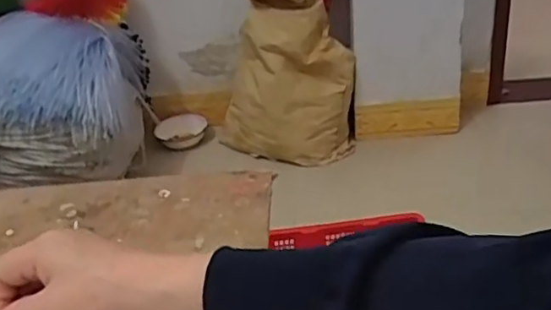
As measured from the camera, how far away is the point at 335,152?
1917 millimetres

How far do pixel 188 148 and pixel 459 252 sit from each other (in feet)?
5.51

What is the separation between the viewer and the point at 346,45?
1.74m

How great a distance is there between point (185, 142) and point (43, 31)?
2.044 ft

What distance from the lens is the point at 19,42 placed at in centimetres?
143.8

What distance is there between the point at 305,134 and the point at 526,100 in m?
0.89

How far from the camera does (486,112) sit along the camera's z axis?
2.15 meters

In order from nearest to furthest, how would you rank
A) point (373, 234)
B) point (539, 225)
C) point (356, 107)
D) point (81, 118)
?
point (373, 234), point (81, 118), point (539, 225), point (356, 107)

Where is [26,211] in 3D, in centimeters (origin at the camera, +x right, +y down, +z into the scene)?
(-21.9, 5.0, 55.5)

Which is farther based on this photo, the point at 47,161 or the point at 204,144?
the point at 204,144

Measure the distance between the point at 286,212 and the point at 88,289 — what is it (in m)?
1.50

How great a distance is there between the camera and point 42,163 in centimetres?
154.2

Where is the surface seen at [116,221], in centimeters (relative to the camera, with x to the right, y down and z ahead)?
(-13.5, 5.6, 53.1)

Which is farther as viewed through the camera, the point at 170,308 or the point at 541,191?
the point at 541,191

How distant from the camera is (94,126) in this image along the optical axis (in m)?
1.53

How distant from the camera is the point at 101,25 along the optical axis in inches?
63.40

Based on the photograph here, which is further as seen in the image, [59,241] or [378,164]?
[378,164]

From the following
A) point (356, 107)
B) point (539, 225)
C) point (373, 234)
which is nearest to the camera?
point (373, 234)

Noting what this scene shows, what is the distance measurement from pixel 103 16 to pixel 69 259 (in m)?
1.36

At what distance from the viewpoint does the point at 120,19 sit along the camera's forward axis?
1677 mm

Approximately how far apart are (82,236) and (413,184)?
5.124 ft

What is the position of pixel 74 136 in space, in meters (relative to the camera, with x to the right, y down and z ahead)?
(-0.489, -0.046, 1.528)

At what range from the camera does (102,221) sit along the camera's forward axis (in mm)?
535
